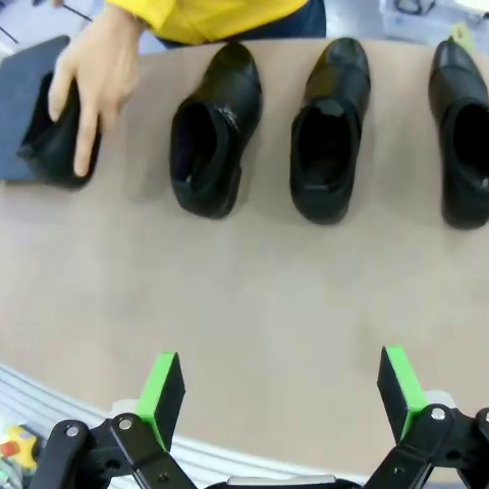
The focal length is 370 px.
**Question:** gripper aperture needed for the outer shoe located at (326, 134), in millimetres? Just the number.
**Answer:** 73

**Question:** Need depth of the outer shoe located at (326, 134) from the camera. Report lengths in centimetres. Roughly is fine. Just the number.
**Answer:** 41

